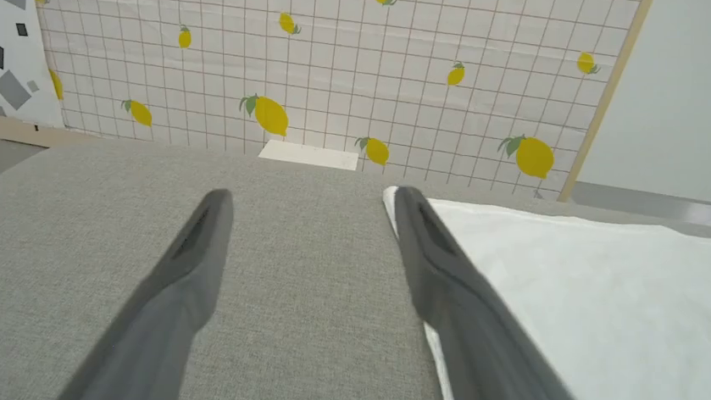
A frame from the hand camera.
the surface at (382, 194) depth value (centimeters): 42
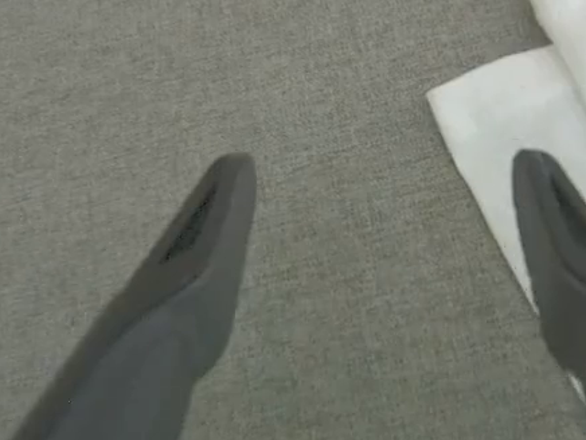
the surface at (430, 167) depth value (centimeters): 16
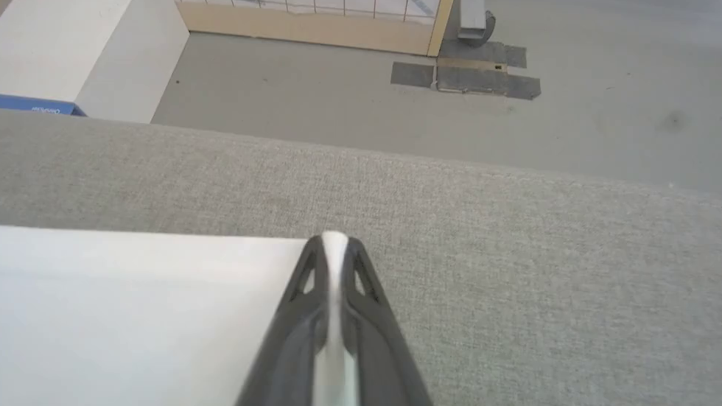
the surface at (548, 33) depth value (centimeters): 72
